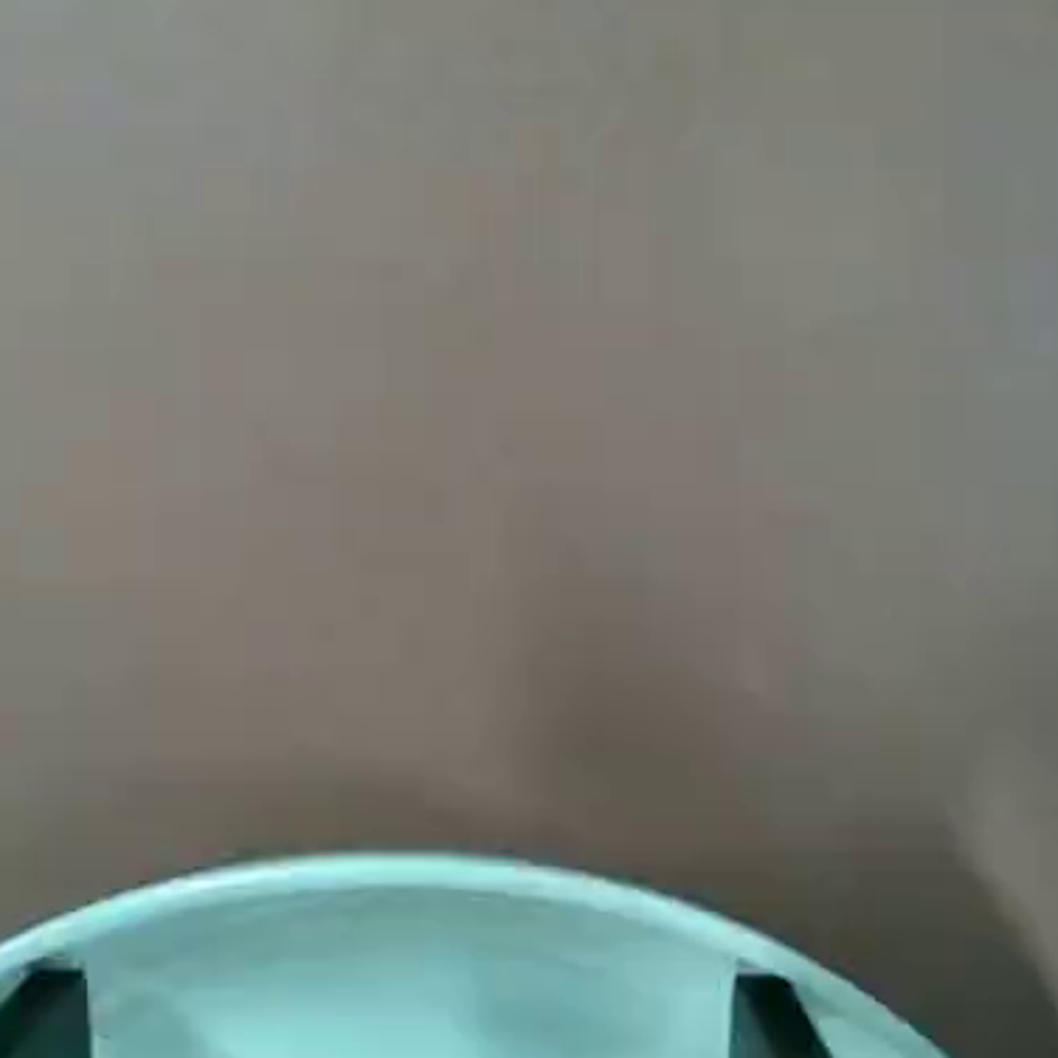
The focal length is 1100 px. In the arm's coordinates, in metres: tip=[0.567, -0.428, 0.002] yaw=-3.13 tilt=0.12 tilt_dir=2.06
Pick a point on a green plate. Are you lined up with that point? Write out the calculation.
Green plate: pixel (415, 969)
Going straight down, the gripper lands at: (417, 988)
Error right in the picture ≈ 0.000 m
Error up in the picture ≈ 0.005 m
Picture right, in the arm's axes = (cos(yaw), sin(yaw)) = (cos(-3.13), sin(-3.13)) = (-1.000, -0.012)
Picture up, in the arm's axes = (-sin(yaw), cos(yaw)) = (0.012, -1.000)
Move = error right * picture right + error up * picture up = 0.000 * (-1.000, -0.012) + 0.005 * (0.012, -1.000) = (0.000, -0.005) m
New position = tip + move = (0.567, -0.428) + (0.000, -0.005) = (0.567, -0.433) m
Distance to move = sqrt(0.000^2 + (-0.005)^2) = 0.005 m
Lined up (within 0.02 m)? 0.005 < 0.02, so yes
